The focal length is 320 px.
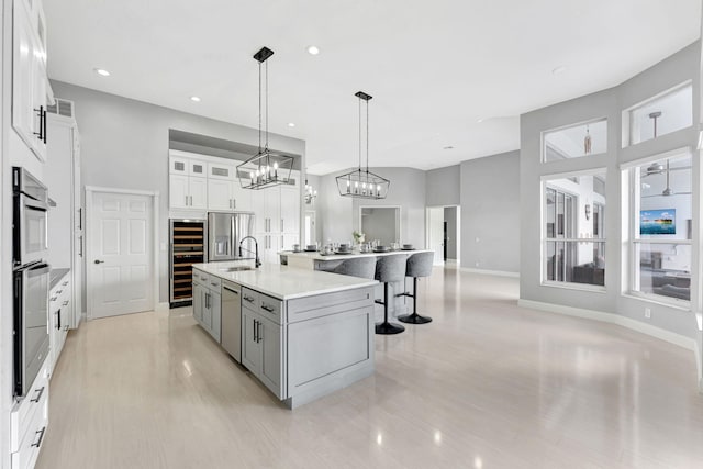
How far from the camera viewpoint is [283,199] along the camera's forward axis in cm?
693

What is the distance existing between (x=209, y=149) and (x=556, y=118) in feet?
21.2

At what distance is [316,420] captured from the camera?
2.24 m

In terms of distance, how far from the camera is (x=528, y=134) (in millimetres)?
5527

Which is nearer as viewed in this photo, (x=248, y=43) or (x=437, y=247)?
(x=248, y=43)

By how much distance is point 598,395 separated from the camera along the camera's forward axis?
2.59 meters

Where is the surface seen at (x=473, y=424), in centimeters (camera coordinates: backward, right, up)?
(-221, 85, -132)

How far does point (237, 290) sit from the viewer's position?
2.98m

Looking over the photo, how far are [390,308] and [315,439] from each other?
2.95m

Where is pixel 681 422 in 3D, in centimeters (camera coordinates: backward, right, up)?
(-224, 233, -133)

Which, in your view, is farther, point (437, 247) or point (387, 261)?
point (437, 247)

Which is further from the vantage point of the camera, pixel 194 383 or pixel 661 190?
pixel 661 190

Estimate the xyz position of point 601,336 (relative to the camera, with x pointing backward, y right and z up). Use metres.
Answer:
(-4.03, 3.17, -1.29)

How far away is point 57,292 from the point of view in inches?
118

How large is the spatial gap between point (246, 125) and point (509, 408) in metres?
6.22

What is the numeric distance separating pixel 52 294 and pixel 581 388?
4606 mm

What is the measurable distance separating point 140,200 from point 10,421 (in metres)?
4.64

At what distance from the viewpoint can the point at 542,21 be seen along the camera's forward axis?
317cm

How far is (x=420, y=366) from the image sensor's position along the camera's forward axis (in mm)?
3152

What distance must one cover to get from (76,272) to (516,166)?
9.96 metres

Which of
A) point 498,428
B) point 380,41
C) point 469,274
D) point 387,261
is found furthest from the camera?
point 469,274

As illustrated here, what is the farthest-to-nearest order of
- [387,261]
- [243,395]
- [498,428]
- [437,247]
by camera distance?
[437,247]
[387,261]
[243,395]
[498,428]

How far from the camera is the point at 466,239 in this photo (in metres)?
10.4
